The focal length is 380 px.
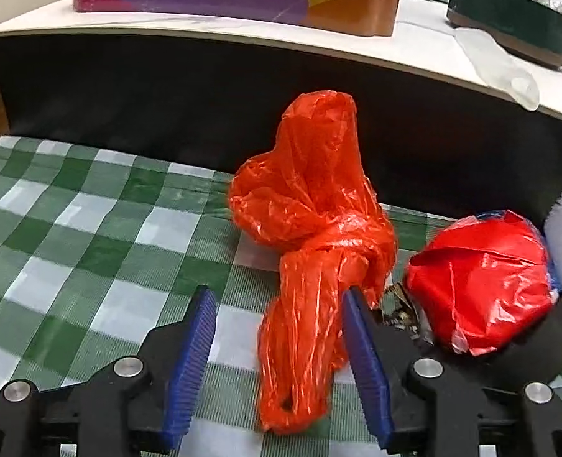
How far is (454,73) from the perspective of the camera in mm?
188

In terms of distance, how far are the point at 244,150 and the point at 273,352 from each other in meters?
0.14

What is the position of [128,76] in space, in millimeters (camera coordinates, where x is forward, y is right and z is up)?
(216, -98, 95)

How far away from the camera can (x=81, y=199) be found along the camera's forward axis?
0.739 ft

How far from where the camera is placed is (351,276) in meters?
0.15

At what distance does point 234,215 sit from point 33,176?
168 mm

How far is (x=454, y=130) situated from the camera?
20.3 cm

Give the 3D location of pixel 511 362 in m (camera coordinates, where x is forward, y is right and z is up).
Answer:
(0.142, 0.102, -0.062)

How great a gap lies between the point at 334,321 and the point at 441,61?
0.17m

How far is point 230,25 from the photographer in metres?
0.20

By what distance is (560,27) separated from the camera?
0.25 meters

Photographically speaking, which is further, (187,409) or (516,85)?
(516,85)

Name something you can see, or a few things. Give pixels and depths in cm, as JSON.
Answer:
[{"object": "white-topped table", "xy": [405, 43], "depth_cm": 22.0}, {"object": "orange plastic bag", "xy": [311, 192], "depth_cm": 16.7}, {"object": "green checked cloth", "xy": [32, 279], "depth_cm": 17.5}, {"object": "red bag", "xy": [479, 285], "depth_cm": 16.6}]

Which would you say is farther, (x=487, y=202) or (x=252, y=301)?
(x=487, y=202)

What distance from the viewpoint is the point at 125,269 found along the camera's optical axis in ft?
0.63

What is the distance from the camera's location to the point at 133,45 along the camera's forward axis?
7.89 inches

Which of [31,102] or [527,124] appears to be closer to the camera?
[527,124]

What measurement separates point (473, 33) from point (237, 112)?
217mm
